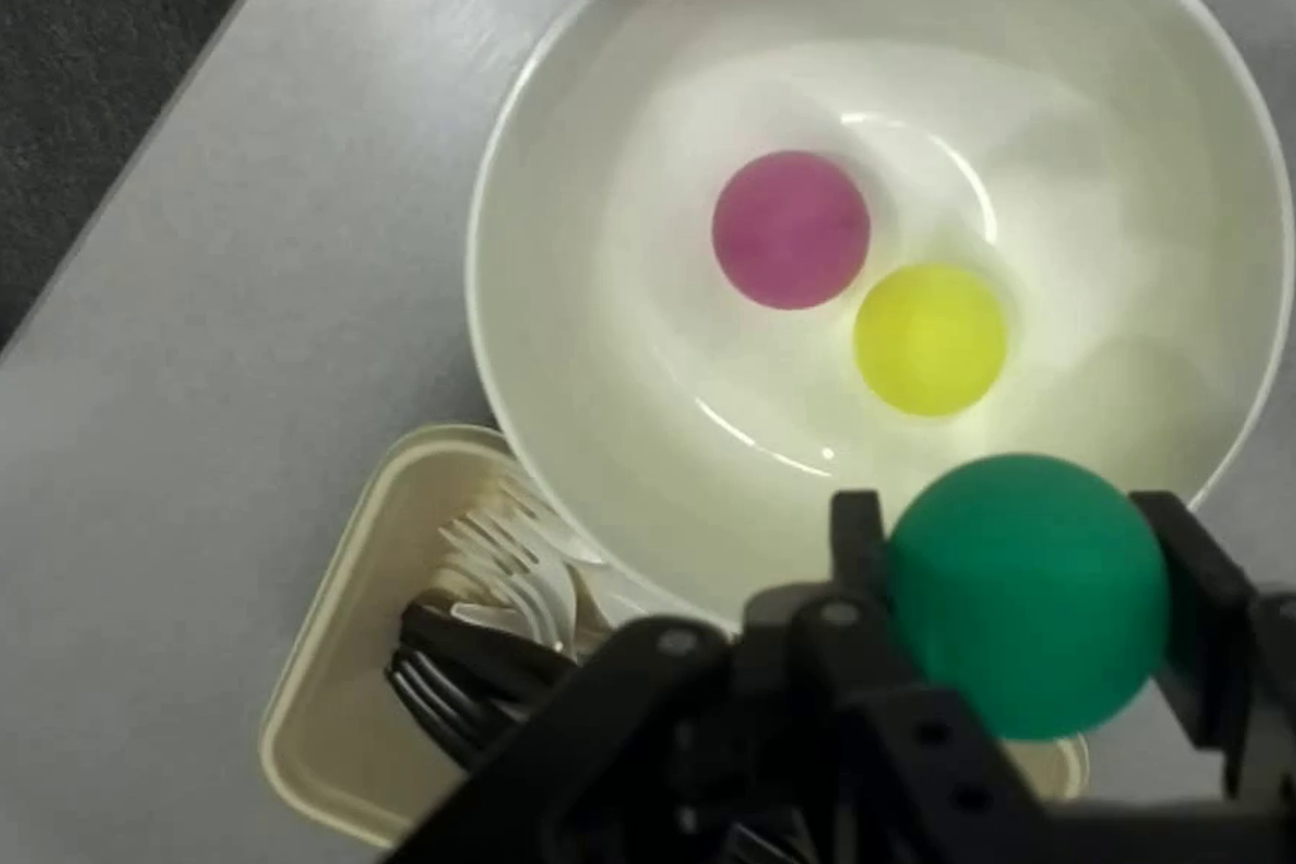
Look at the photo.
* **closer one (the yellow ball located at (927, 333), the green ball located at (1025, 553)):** green ball
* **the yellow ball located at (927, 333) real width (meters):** 0.039
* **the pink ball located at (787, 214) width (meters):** 0.038
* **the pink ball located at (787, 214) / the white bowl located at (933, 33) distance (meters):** 0.057
